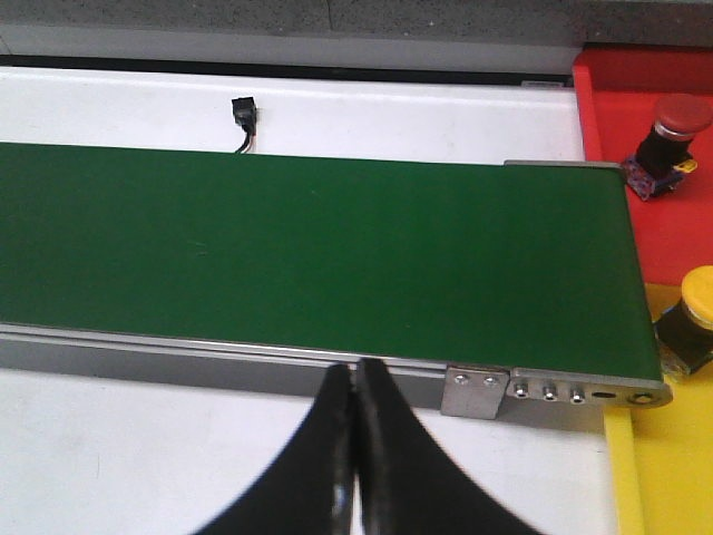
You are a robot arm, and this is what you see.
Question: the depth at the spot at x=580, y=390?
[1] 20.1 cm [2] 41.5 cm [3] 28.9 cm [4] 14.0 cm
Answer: 3

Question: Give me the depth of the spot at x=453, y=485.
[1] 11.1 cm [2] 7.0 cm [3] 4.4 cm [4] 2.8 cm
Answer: 2

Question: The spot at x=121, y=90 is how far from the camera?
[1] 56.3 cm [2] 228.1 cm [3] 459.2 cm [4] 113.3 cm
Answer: 1

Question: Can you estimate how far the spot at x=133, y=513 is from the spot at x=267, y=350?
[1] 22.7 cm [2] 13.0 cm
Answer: 2

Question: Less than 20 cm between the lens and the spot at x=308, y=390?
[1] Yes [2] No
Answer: 2

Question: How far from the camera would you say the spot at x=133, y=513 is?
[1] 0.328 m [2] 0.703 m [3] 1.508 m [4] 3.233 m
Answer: 1

